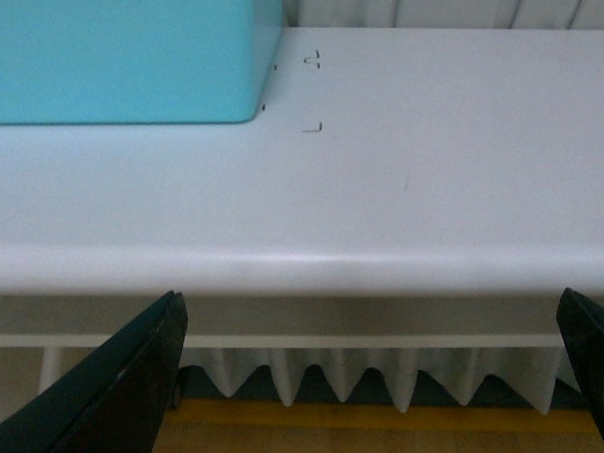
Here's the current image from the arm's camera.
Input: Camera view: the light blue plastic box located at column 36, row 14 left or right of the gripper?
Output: Left
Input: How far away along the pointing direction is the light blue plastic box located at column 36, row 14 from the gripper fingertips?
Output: 239 mm
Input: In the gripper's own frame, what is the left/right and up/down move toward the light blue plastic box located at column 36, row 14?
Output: Left by 194 mm / up by 24 mm
